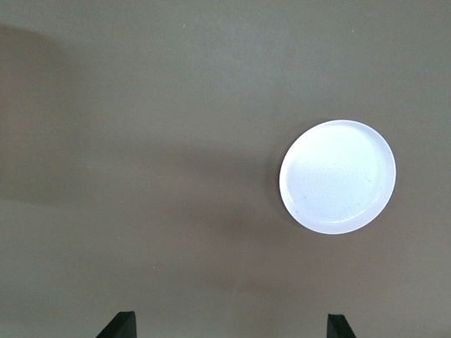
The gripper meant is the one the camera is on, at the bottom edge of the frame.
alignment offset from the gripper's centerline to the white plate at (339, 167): right: 14.8 centimetres / up: 7.4 centimetres
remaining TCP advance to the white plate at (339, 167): 37.0 centimetres
